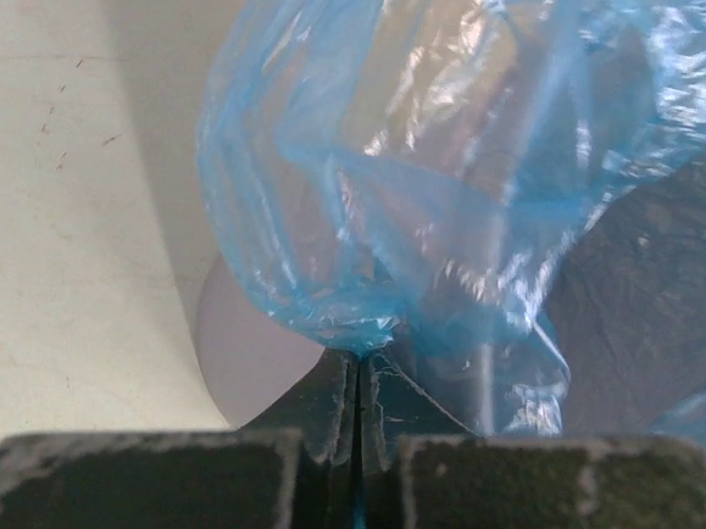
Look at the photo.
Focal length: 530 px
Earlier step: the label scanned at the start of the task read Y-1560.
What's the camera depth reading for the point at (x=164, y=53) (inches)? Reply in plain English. Somewhere near 13.8in.
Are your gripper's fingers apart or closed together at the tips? Closed together
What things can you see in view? A translucent blue plastic bag, dark gripper fingers, a rounded grey object and a pale surface with small reddish-brown specks.
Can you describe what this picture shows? A dark two-fingered gripper is pinching the edge of a thin, see-through blue plastic bag, with a rounded grey object and a pale, speckled surface behind it.
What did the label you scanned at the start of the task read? The label read Y-1560.
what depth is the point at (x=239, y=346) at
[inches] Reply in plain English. Roughly 14.3in.
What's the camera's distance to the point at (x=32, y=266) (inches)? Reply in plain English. It's 11.8in away.
